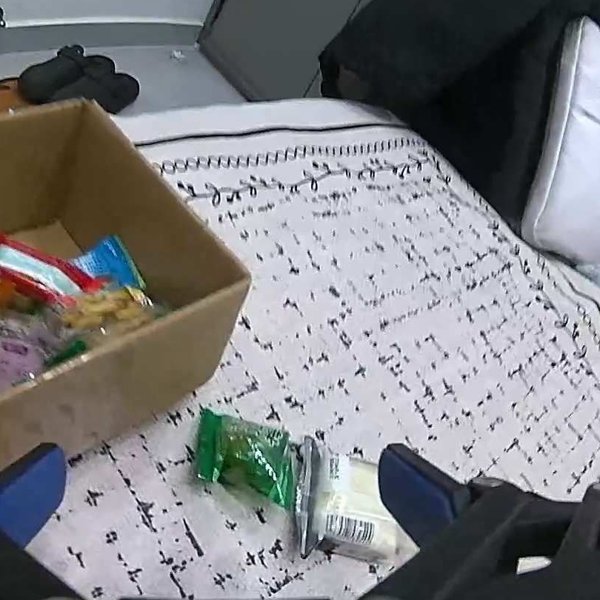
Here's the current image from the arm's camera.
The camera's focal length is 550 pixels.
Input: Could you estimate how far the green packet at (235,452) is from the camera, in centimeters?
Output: Depth: 27.1 cm.
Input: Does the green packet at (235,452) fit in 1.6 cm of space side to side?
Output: no
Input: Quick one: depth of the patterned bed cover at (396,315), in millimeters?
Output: The depth is 403 mm.
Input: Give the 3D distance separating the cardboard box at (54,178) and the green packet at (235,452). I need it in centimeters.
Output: Close to 19.4 cm.
